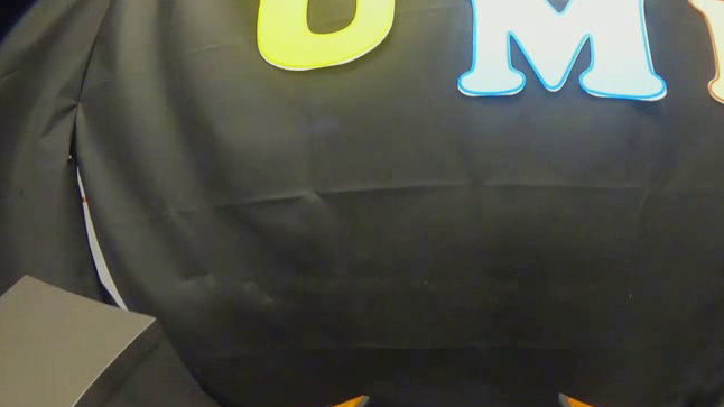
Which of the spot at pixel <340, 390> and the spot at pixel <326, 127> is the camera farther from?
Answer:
the spot at pixel <340, 390>
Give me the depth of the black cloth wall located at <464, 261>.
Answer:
61.3 cm
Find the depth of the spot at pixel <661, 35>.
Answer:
39.0 cm
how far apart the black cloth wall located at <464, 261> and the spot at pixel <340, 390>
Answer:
50.0 cm
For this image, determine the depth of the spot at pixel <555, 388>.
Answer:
61.0 cm
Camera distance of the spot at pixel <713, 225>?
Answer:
42.5 cm
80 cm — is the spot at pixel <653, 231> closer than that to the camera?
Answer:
yes
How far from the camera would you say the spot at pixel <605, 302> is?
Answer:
53.4 cm
